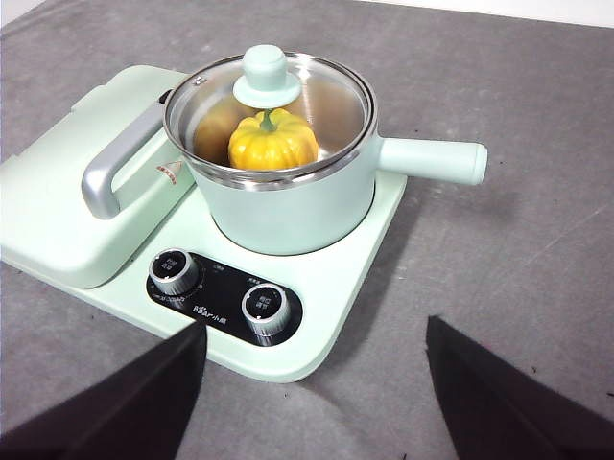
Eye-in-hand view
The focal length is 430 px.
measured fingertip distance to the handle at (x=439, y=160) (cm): 23.1
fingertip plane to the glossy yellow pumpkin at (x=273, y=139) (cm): 26.8
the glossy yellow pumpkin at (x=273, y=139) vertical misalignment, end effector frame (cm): up: 1.0
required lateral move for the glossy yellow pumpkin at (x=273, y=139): left
